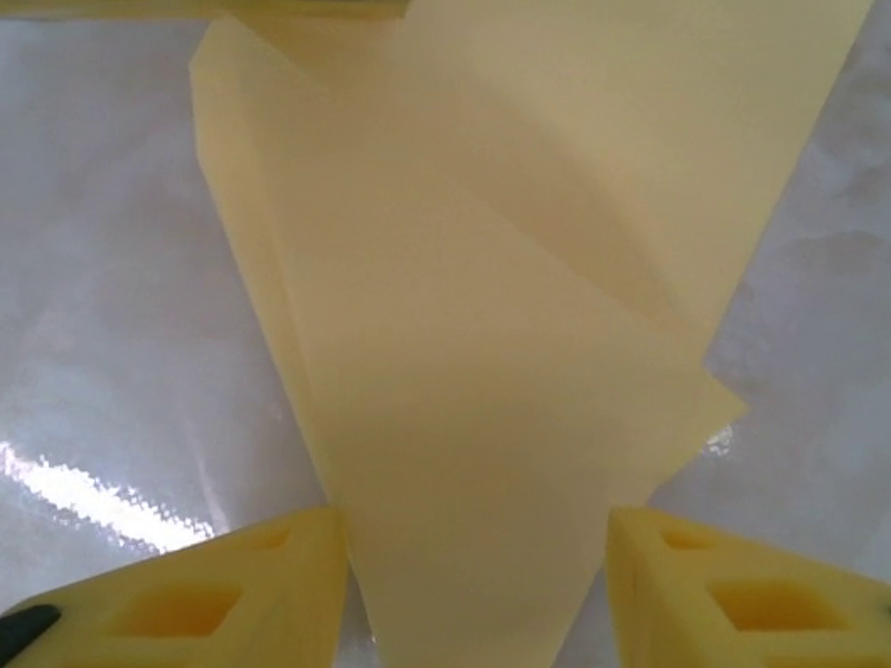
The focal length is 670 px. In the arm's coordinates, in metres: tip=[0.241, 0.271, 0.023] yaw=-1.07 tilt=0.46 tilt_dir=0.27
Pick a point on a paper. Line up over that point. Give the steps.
Paper: at (497, 201)
Going straight down, the gripper lands at: (466, 501)
Offset right in the picture ≈ 0.005 m
Offset up in the picture ≈ 0.049 m
Picture right, in the arm's axes = (cos(yaw), sin(yaw)) = (cos(-1.07), sin(-1.07)) = (0.480, -0.877)
Picture up, in the arm's axes = (-sin(yaw), cos(yaw)) = (0.877, 0.480)
Move = offset right × picture right + offset up × picture up = 0.005 × (0.480, -0.877) + 0.049 × (0.877, 0.480) = (0.045, 0.019) m
Target = tip + move = (0.241, 0.271) + (0.045, 0.019) = (0.286, 0.290) m
Length of the move = √(0.045² + 0.019²) = 0.049 m
Lined up already (within 0.02 m)? 0.049 ≥ 0.02, so no
